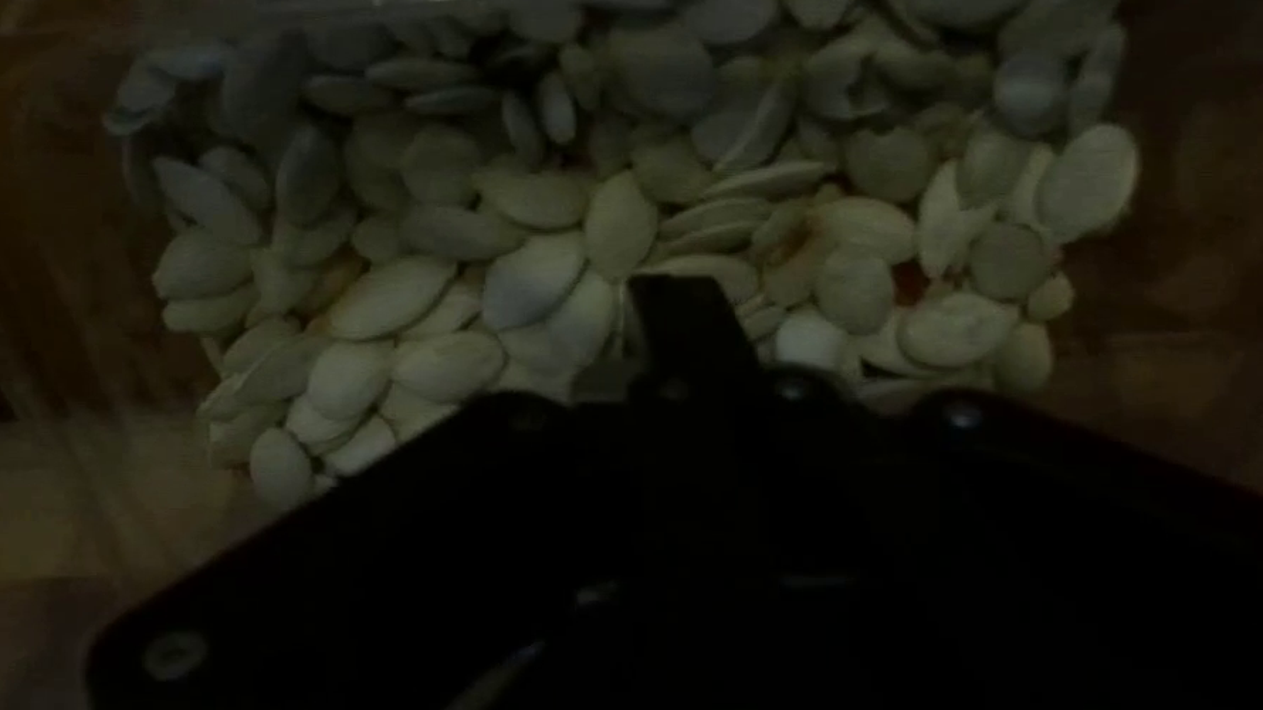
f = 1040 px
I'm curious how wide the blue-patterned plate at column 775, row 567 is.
The camera can't see the blue-patterned plate from here.
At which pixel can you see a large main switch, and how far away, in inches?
I don't see the large main switch anywhere in the frame.
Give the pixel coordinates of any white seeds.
column 535, row 277
